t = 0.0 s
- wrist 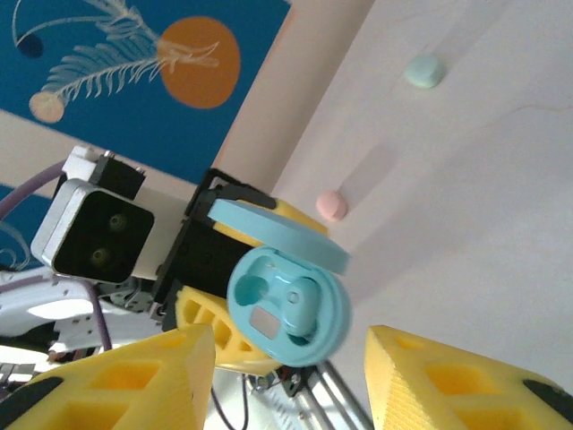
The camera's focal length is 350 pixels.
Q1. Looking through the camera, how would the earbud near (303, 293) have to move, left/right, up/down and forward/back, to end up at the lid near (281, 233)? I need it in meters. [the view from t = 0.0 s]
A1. Left by 0.008 m, up by 0.023 m, back by 0.020 m

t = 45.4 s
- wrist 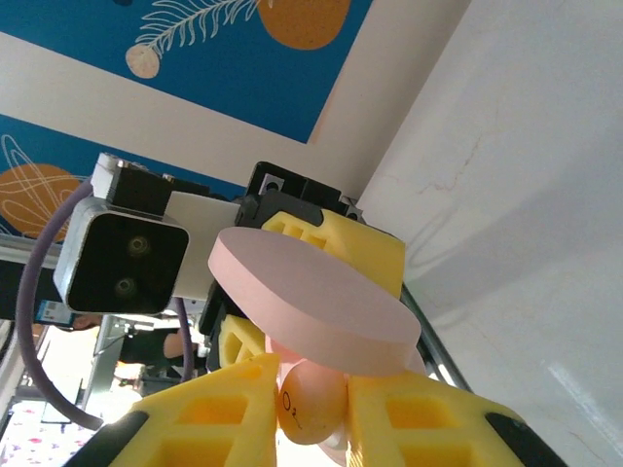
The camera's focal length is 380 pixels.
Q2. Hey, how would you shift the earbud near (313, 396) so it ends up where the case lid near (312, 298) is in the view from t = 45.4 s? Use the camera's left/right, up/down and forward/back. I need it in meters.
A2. Left by 0.000 m, up by 0.022 m, back by 0.002 m

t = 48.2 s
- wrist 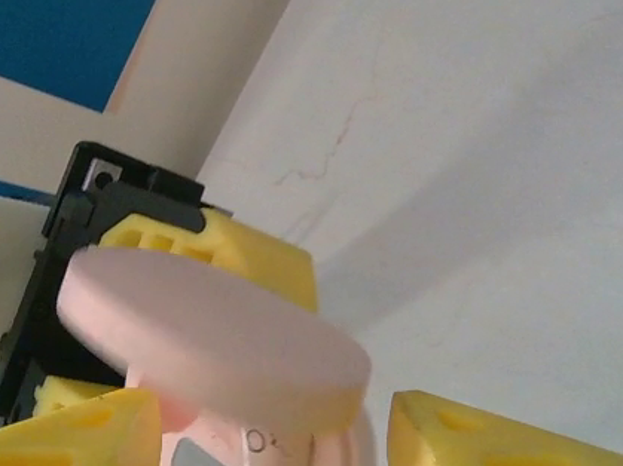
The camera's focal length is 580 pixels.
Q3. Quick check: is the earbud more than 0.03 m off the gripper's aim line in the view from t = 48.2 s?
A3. Nope

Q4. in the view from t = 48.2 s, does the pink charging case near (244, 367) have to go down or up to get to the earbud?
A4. Down

